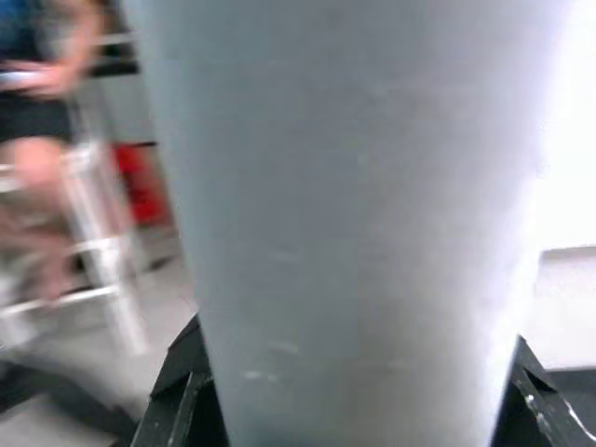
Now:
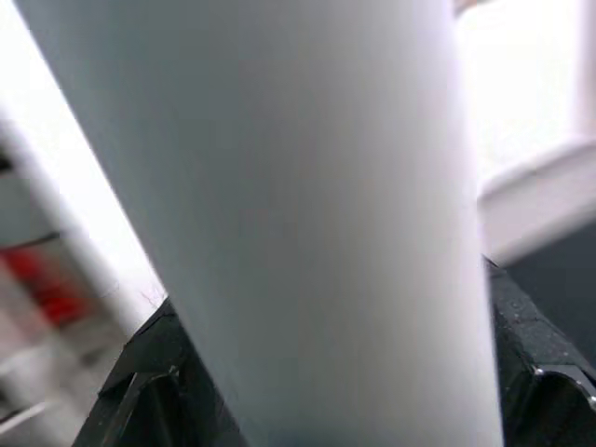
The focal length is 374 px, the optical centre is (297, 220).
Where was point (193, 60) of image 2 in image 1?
out of view
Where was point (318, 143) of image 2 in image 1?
out of view
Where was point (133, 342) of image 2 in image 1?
on the gripper
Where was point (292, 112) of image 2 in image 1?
out of view
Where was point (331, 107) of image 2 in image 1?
out of view
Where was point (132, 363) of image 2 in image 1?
on the gripper
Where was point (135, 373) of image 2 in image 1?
on the gripper
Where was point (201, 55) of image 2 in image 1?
out of view
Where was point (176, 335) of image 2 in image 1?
on the gripper
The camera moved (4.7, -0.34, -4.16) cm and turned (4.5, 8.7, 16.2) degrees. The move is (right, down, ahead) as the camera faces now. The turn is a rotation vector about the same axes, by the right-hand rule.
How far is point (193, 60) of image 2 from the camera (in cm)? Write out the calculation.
Same point in image 1: out of view, so can't triangulate
Estimated depth ~ 4.1 cm
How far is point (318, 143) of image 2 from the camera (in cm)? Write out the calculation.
Same point in image 1: out of view, so can't triangulate
Estimated depth ~ 4.3 cm
